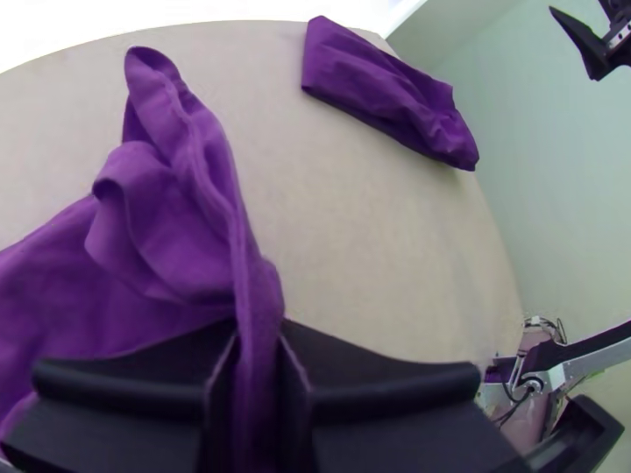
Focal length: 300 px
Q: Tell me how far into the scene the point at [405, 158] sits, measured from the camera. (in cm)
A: 41.9 centimetres
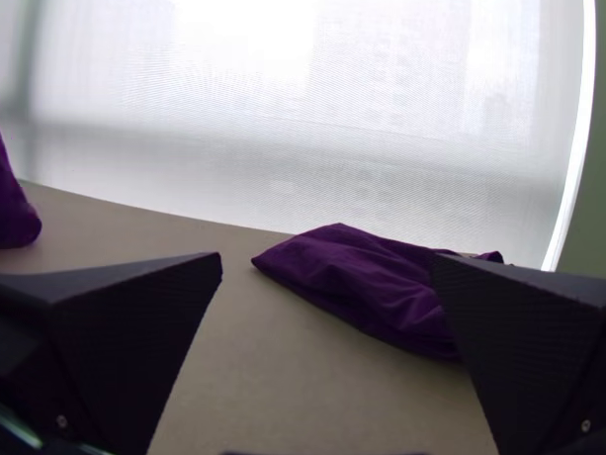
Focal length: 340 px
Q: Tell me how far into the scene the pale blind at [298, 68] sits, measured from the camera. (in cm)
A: 57.2 centimetres
